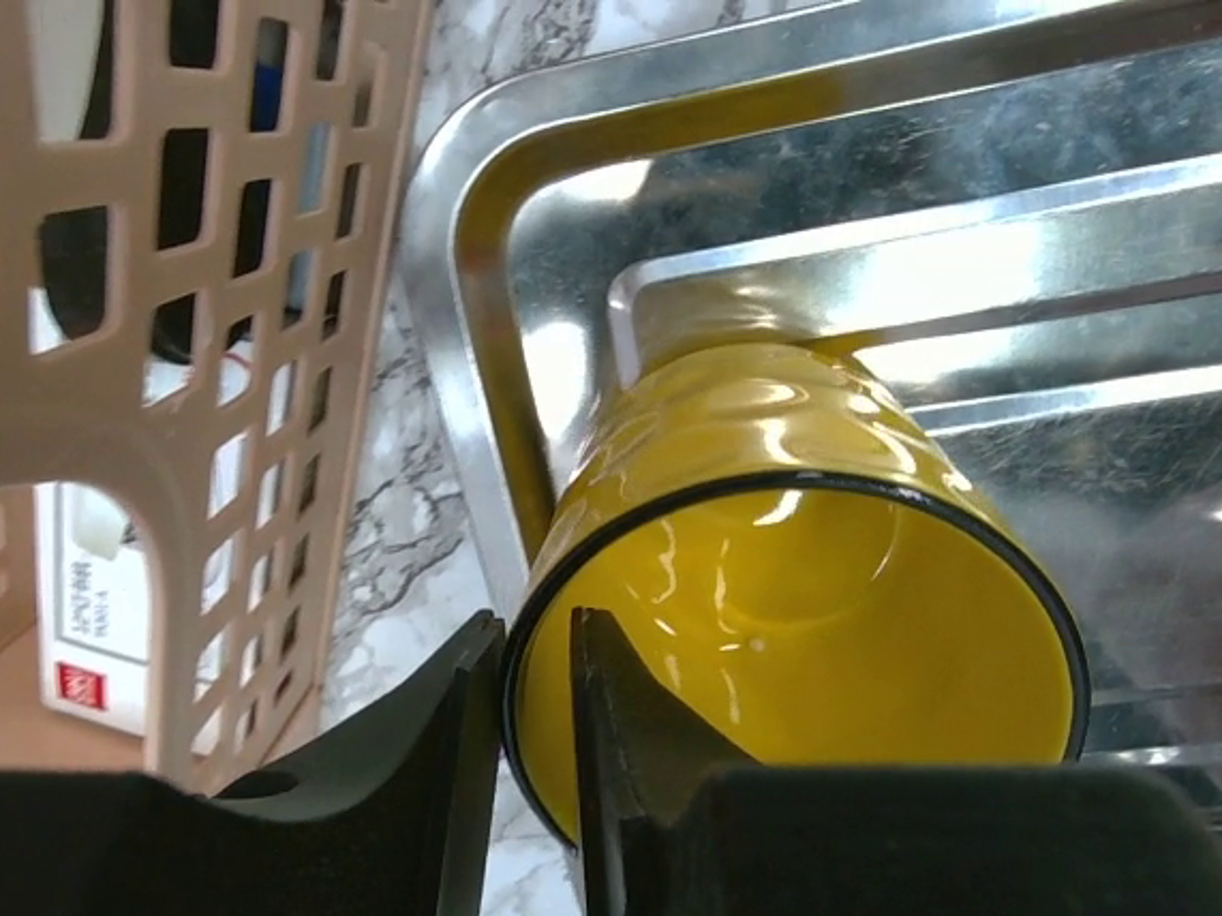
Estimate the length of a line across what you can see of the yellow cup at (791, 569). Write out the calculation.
Real span ≈ 6.7 cm
Edge pixels: (521, 613), (1009, 534)
Span in pixels = √((1009 − 521)² + (613 − 534)²) = 494 px
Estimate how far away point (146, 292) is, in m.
0.100
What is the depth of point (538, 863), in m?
0.270
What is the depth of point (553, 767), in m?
0.144
